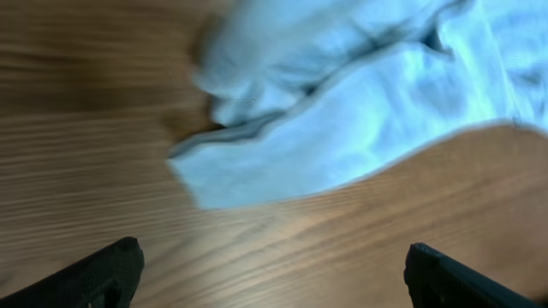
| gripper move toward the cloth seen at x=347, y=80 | 37 mm to the right, 44 mm up and 73 mm forward |
